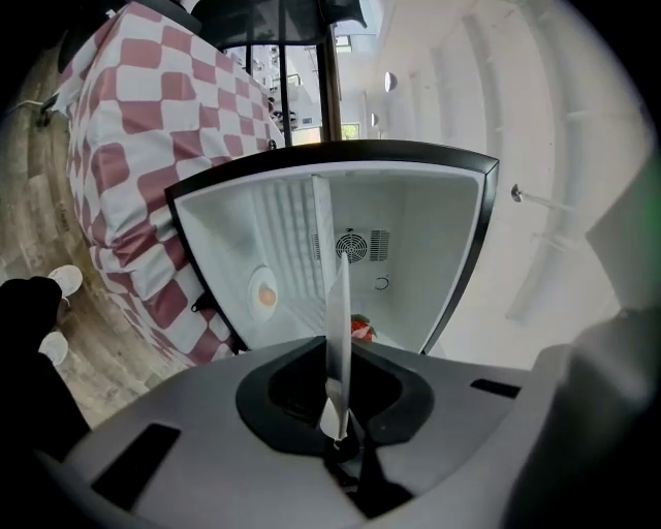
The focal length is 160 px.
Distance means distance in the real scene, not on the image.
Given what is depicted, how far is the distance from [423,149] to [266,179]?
0.165m

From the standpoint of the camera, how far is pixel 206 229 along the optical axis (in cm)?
22.8

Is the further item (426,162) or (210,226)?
(210,226)

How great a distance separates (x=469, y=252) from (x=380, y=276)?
282 mm

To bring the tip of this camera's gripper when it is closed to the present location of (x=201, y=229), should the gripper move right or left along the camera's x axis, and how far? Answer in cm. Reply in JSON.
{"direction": "left", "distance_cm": 22.7}

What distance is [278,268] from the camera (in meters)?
0.455

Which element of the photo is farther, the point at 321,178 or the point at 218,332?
the point at 218,332

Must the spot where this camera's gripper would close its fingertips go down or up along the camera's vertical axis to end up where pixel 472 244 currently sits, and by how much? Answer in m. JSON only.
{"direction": "up", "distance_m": 0.077}

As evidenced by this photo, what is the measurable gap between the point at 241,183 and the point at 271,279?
315 mm

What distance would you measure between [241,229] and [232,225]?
2.8 centimetres

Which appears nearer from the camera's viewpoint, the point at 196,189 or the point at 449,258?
the point at 196,189

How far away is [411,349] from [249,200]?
523 mm

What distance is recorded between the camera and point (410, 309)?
1.091 ft

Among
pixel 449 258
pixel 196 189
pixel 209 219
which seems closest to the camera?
pixel 196 189

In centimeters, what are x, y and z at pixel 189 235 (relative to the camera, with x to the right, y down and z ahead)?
(-22.7, -4.6, 20.0)

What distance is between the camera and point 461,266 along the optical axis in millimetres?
174

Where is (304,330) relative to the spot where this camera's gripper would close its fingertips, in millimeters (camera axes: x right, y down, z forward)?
(-76, 125, 282)

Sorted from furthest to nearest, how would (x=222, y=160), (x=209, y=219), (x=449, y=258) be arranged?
(x=222, y=160) > (x=209, y=219) > (x=449, y=258)

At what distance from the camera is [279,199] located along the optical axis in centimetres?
35.8

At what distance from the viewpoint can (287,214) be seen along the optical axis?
37.6 centimetres

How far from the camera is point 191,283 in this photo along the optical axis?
0.791 feet

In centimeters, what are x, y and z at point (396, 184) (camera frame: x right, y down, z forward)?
(14.8, -17.7, 31.3)

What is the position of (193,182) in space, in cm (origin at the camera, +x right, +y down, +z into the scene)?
(-17.3, -10.3, 14.7)

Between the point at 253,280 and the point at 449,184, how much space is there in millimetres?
432

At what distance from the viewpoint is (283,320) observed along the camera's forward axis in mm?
424

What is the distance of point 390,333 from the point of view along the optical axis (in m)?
0.357

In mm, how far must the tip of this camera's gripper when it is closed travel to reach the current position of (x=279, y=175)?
162
